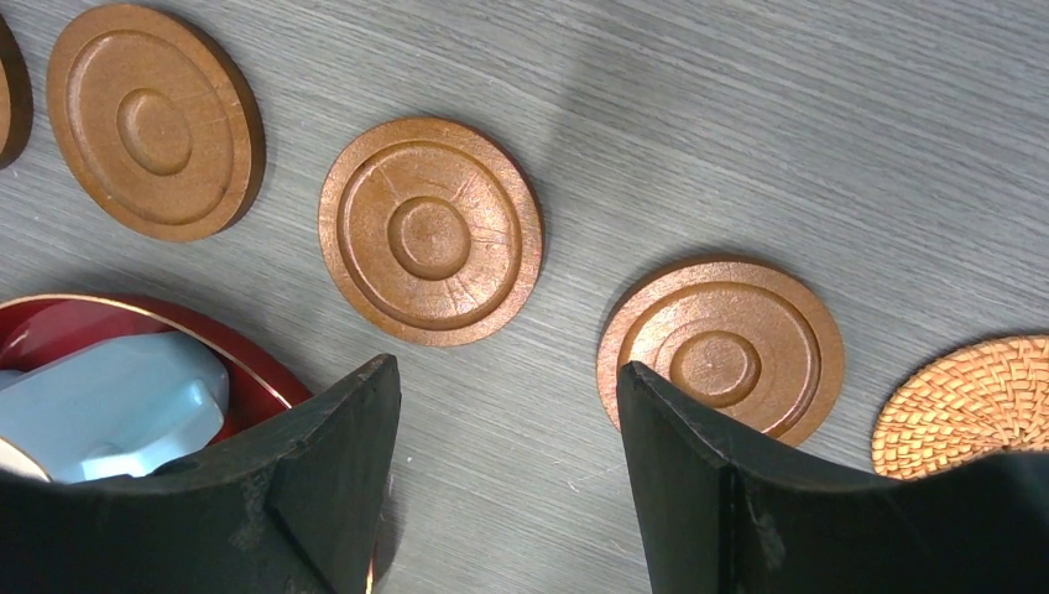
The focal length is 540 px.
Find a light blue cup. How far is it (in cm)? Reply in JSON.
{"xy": [118, 408], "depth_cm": 23.4}
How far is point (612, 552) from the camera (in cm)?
31.1
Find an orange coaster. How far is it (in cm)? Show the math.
Position in the image: (431, 225)
Endpoints: (431, 119), (431, 344)
Apparent span = 344 - 119 = 225 px
Actual span ≈ 10.7 cm
Distance = focal length × actual span / apparent span = 540 × 10.7 / 225 = 25.7 cm
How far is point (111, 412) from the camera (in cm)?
23.1
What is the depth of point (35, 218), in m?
0.298
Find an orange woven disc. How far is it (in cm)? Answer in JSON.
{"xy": [959, 415], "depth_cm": 23.8}
